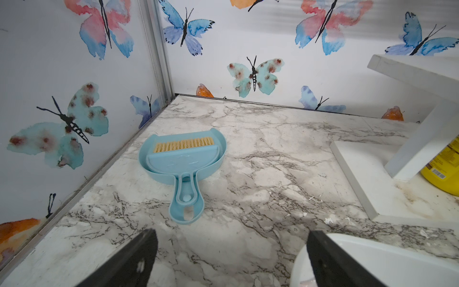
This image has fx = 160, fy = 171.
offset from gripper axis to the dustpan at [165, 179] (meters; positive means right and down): [-0.094, 0.056]
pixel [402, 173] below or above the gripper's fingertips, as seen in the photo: above
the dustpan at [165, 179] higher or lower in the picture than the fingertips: higher
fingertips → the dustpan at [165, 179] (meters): 0.165
